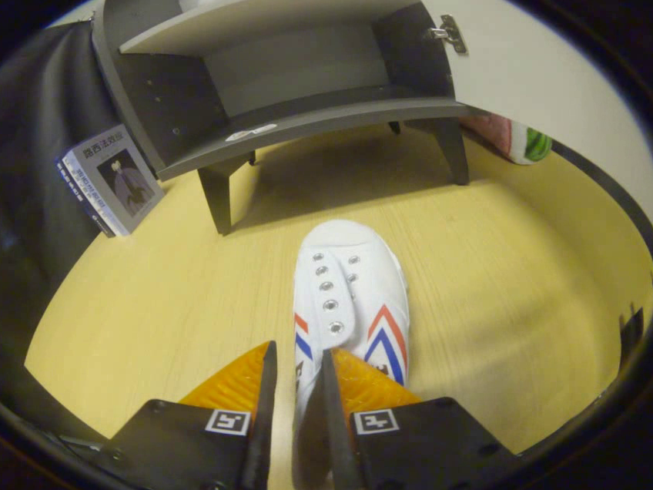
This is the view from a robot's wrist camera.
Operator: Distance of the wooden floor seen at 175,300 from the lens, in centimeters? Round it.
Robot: 25 cm
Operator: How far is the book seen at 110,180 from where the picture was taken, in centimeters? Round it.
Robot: 35 cm
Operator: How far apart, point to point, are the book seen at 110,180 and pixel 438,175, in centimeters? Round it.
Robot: 59 cm
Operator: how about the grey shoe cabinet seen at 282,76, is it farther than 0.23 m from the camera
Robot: Yes
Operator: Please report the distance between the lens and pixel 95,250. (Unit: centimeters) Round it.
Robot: 40 cm
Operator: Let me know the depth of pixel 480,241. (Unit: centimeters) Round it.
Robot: 22 cm
